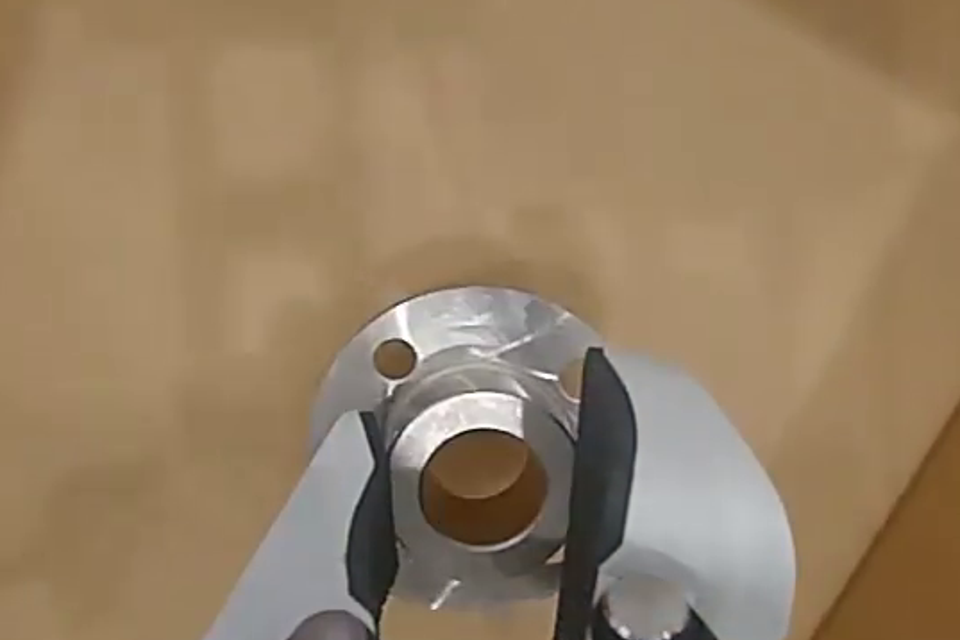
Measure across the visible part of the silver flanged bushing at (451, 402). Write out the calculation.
Actual size ≈ 5.1 cm
Edge pixels: (419, 598), (470, 286)
Size in pixels = √((470 − 419)² + (598 − 286)²) = 316 px
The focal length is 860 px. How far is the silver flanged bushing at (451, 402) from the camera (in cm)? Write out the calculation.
Depth = focal length × actual size ÷ size in pixels = 860 × 5.1 ÷ 316 = 13.9 cm
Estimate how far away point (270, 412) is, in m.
0.155
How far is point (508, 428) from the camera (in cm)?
12.5
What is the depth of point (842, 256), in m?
0.151
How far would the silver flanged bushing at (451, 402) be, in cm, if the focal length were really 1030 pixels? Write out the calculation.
Depth = focal length × actual size ÷ size in pixels = 1030 × 5.1 ÷ 316 = 16.6 cm
